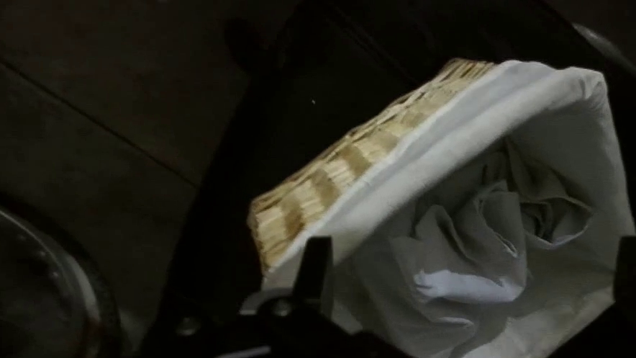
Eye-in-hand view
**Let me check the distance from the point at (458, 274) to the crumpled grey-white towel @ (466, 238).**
My estimate is 3.1 centimeters.

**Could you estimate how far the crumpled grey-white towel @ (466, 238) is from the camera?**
That's 43.8 centimeters.

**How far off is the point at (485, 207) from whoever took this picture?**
Roughly 43.2 centimeters from the viewpoint.

